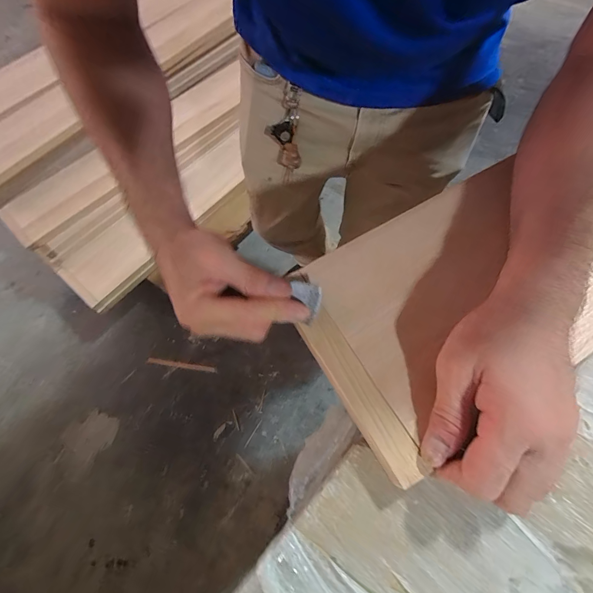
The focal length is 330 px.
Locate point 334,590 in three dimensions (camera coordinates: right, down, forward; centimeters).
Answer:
(2.5, 19.4, 21.3)

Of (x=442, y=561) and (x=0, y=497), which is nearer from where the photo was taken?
(x=442, y=561)

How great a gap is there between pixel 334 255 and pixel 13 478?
1.244 meters

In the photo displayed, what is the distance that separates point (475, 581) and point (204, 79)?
56.83 inches

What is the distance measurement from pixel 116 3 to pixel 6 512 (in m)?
1.272

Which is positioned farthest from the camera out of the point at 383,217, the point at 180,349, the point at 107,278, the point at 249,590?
the point at 180,349

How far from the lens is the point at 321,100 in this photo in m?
0.443

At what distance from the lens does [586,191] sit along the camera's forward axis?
0.232 metres

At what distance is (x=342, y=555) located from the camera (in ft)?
0.723

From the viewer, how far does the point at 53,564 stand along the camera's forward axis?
0.869 m

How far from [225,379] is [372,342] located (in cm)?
85.9

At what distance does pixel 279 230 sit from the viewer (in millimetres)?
647

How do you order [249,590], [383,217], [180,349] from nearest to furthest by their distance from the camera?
[249,590], [383,217], [180,349]

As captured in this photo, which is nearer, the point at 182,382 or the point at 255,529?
the point at 255,529

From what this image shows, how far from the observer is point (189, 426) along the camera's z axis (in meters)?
0.994

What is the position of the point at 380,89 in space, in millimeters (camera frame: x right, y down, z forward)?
(109, -267, 424)

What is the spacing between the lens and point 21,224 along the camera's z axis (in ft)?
3.146

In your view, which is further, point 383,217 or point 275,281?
point 383,217

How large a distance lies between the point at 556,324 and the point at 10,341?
4.659 ft

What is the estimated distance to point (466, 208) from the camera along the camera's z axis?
1.042 feet

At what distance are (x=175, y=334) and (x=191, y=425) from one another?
0.295 metres

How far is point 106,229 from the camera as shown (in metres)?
1.002

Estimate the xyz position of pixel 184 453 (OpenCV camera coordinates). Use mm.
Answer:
(-333, 468, 967)
